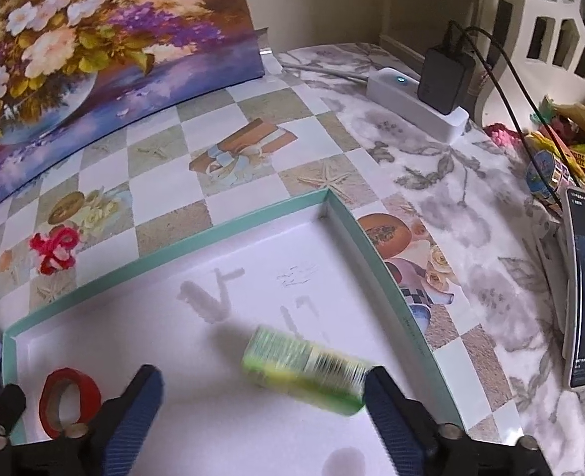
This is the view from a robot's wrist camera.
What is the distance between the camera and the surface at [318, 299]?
199 mm
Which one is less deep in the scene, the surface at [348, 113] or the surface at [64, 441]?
the surface at [64, 441]
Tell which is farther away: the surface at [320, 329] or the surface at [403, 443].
the surface at [320, 329]
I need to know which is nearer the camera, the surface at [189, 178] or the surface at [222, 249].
the surface at [222, 249]
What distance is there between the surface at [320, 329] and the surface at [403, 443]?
120 mm
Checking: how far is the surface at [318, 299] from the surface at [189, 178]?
162 mm
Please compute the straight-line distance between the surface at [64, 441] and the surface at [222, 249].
171 mm
